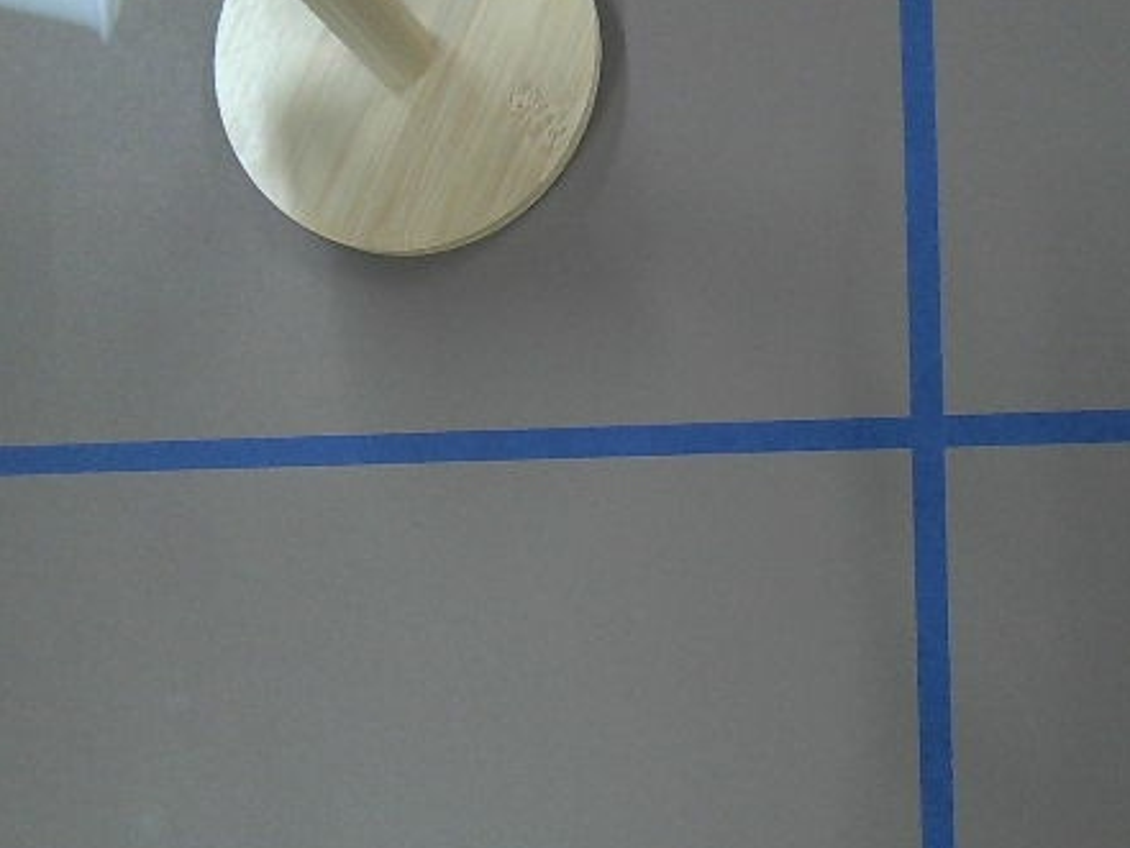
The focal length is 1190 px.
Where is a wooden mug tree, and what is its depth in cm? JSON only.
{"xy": [408, 24], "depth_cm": 35.5}
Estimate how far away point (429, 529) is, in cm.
39.3
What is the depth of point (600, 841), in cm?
38.5
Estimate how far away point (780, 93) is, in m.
0.38
